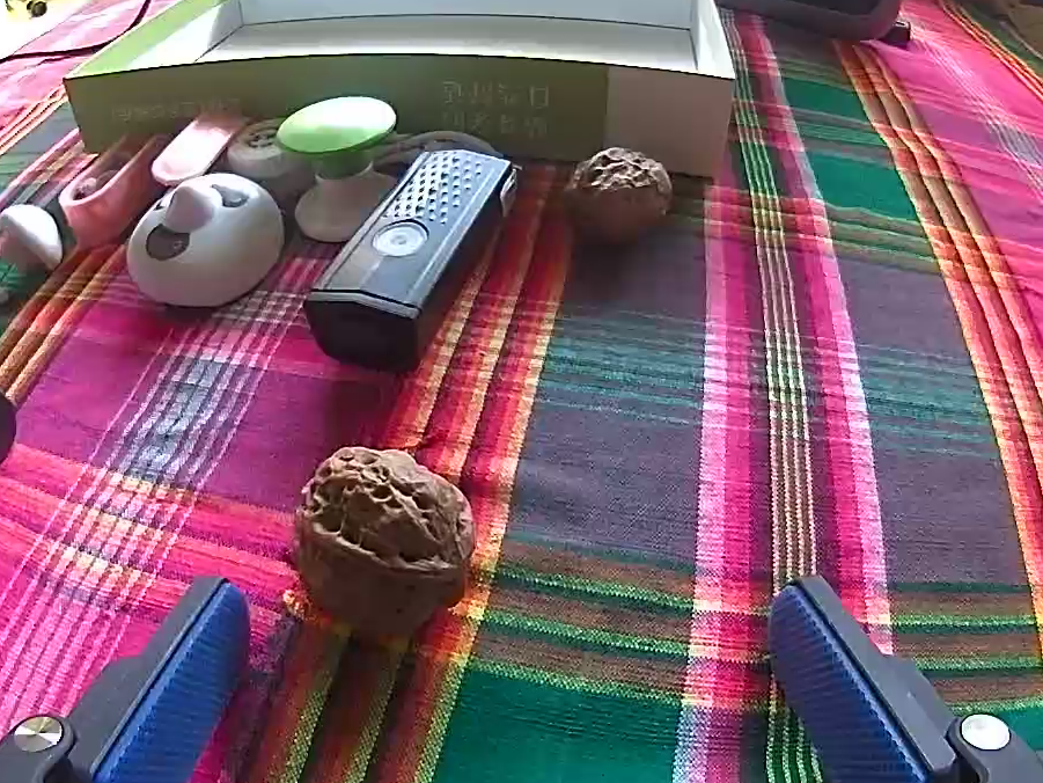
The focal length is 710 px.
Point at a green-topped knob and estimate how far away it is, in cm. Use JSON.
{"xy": [338, 151], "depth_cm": 17.2}
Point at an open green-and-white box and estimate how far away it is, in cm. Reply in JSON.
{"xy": [394, 90], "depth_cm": 20.4}
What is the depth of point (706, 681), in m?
0.109
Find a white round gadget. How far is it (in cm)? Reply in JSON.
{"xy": [205, 241], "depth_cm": 16.9}
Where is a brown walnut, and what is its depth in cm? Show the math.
Pixel: (384, 539)
Endpoints: (302, 491), (460, 599)
Size in pixels = √((460 - 302)² + (599 - 491)²) = 191 px
Real size ≈ 3.0 cm
Depth = focal length × real size / size in pixels = 710 × 3.0 / 191 = 11.2 cm
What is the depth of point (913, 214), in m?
0.203
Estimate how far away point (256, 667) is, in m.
0.111
